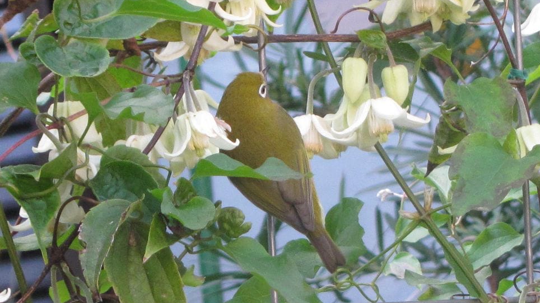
what is distance of the green plant stem near <445, 244> to the camera
Answer: 52.6cm.
Which lies at the greater depth: the drooping white flower near <419, 1> or the green leaf near <122, 8>?
Answer: The drooping white flower.
Tell me the distance from the viewpoint to the olive-green bird near <278, 143>.
Answer: 63.7cm.
Grasp planning: width of the olive-green bird near <278, 143>?
Answer: 4.4cm.
What would the olive-green bird near <278, 143> measure tip to tip?
Answer: 12.0cm.
